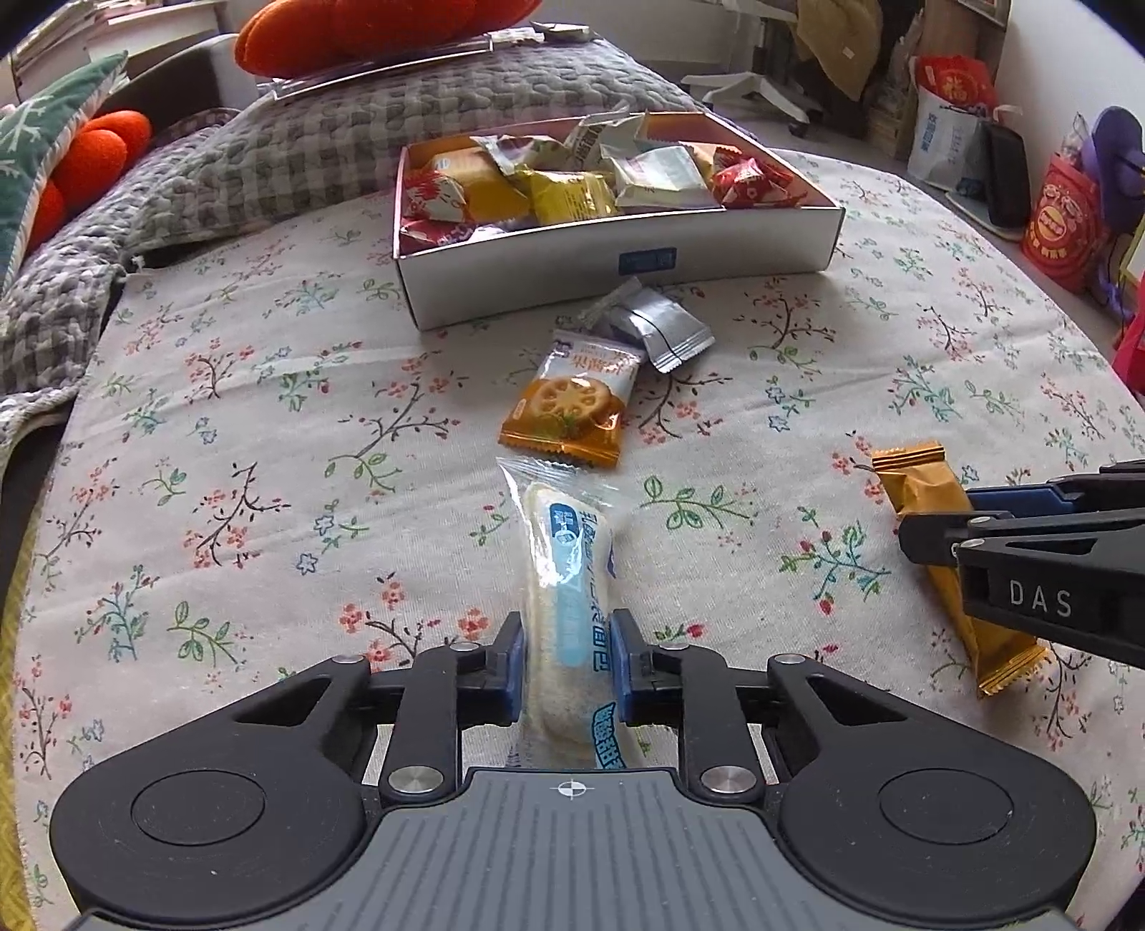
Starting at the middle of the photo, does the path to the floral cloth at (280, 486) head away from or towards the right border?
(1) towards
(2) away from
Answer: 2
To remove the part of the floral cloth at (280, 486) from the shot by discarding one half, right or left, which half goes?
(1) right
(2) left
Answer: 2
